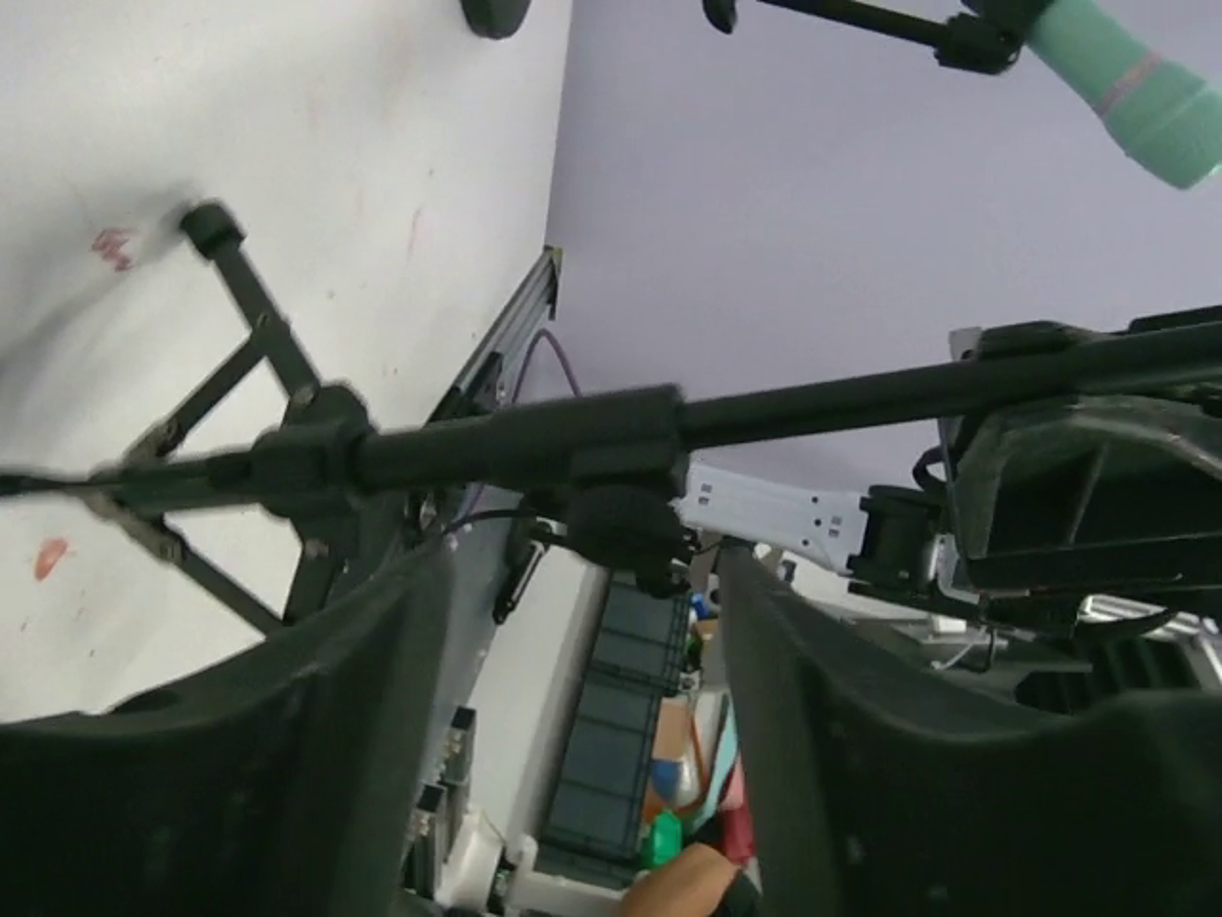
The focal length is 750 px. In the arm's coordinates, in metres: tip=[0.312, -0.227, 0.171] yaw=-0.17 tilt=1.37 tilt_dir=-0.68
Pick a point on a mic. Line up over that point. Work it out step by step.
Mic: pixel (1152, 104)
Going straight down, the gripper lands at: (301, 496)
Gap right in the image ≈ 0.318 m
Gap up in the image ≈ -0.203 m (measured in the arm's xy plane; from this camera angle, the point appears above the landing spot)
Image right, in the arm's axes = (cos(yaw), sin(yaw)) = (cos(-0.17), sin(-0.17)) = (0.986, -0.169)
Image up, in the arm's axes = (-sin(yaw), cos(yaw)) = (0.169, 0.986)
Move = gap right × image right + gap up × image up = 0.318 × (0.986, -0.169) + (-0.203) × (0.169, 0.986) = (0.279, -0.254) m
Target = tip + move = (0.312, -0.227) + (0.279, -0.254) = (0.591, -0.481) m
Length of the move = √(0.279² + (-0.254)²) = 0.377 m
Already lined up (within 0.02 m)? 0.377 ≥ 0.02, so no
